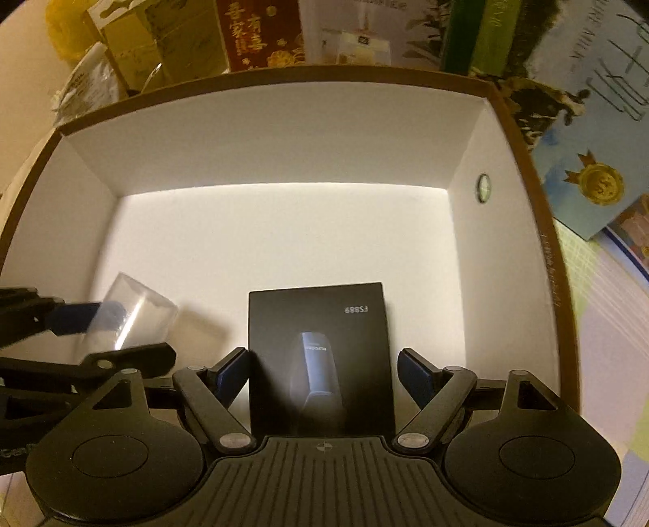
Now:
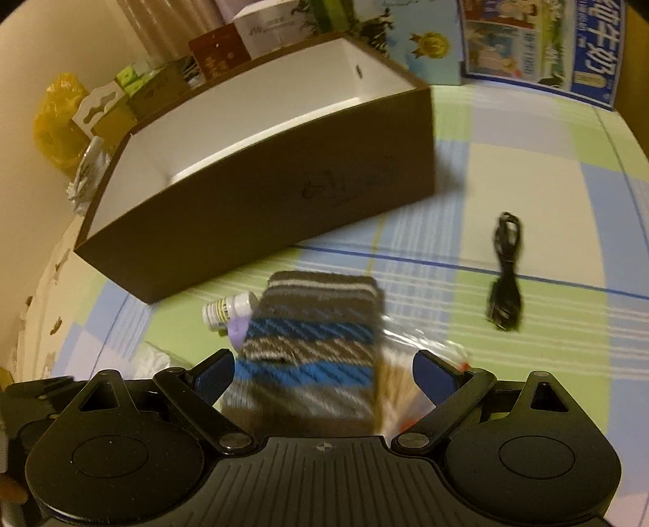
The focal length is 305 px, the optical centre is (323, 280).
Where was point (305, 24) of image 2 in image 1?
[425, 19]
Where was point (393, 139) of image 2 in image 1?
out of view
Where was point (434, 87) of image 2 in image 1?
[557, 225]
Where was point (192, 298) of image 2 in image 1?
hidden
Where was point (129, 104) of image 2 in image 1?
[147, 13]
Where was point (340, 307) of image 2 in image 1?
out of view
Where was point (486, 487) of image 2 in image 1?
on the gripper
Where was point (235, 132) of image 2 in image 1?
[225, 173]
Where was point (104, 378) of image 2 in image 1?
on the gripper
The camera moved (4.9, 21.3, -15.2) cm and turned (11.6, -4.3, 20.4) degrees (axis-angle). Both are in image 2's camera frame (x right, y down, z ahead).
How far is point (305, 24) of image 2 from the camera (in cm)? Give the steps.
Same point in image 1: (425, 19)
Lens distortion: too large to triangulate
Depth by eye ≈ 33.7 cm
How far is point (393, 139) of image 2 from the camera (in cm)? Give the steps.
Same point in image 1: out of view, so can't triangulate
Depth by eye ≈ 21.2 cm
